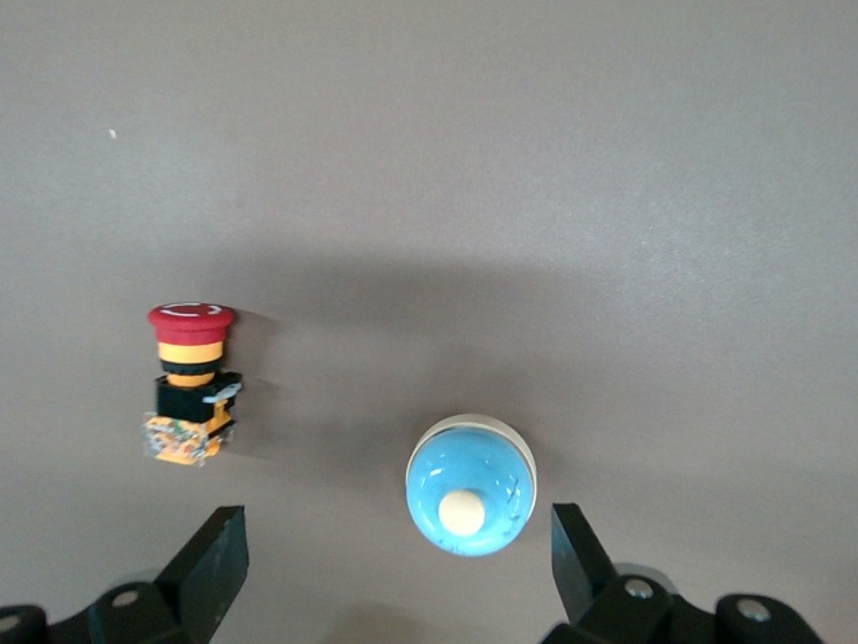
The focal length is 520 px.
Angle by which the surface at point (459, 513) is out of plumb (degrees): 74
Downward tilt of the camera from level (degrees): 77
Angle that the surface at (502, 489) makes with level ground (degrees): 29
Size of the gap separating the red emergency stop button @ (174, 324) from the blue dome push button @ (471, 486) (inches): 4.3
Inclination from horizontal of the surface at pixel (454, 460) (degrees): 38
